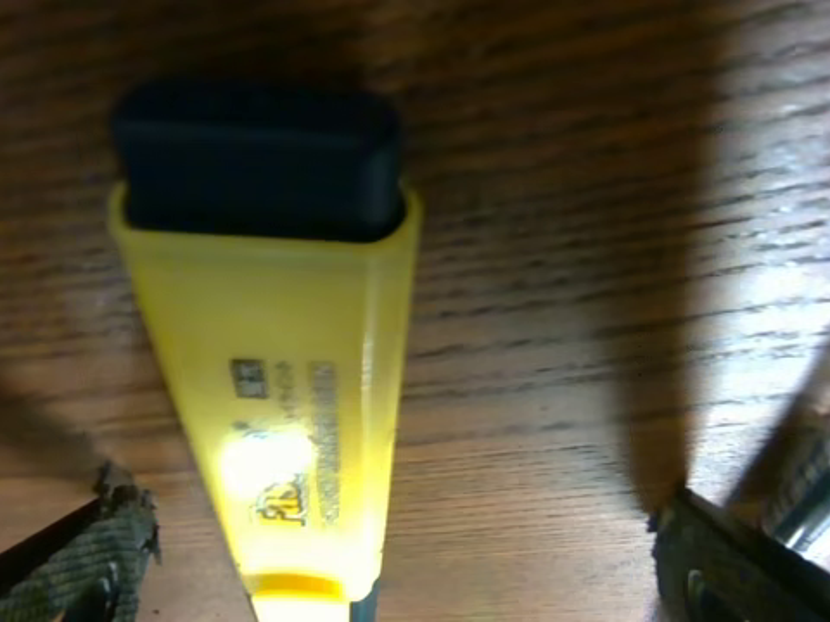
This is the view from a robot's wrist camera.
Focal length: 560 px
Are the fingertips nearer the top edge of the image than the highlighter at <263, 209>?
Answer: No.
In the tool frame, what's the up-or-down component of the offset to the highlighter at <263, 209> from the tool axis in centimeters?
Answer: 5.9 cm up.
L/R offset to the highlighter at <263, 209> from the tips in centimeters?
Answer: 1.1 cm left.
